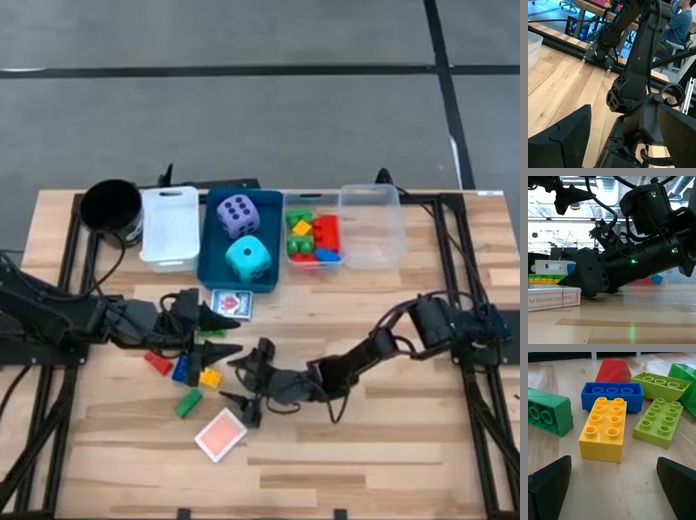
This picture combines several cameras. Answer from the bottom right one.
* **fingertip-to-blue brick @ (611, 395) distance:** 7.1 cm
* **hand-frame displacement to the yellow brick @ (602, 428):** left 0.9 cm / up 2.1 cm / forward 1.4 cm
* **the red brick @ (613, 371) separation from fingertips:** 12.8 cm
